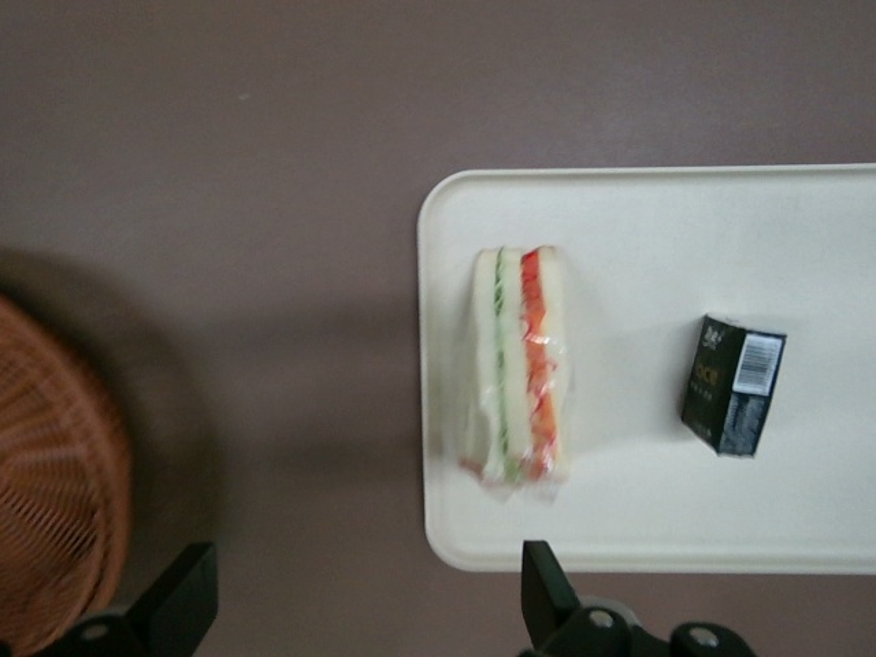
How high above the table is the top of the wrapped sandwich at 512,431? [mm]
80 mm

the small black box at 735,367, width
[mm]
51 mm

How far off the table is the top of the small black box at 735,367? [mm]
54 mm

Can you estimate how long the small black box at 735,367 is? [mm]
72 mm

